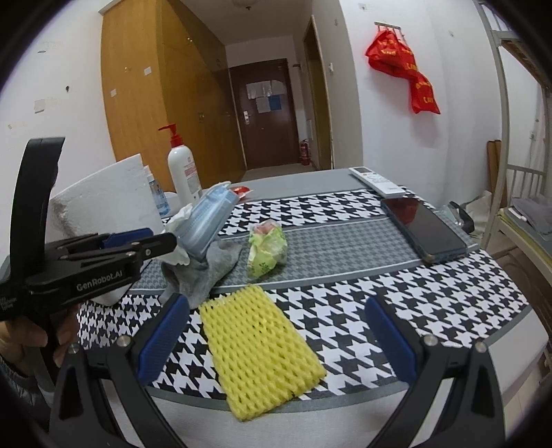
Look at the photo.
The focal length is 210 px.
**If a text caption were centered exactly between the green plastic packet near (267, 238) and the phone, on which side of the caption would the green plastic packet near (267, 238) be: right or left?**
left

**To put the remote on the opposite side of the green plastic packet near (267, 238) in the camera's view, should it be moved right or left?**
left

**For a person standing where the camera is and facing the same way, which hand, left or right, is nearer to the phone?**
right

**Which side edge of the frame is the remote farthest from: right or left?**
left

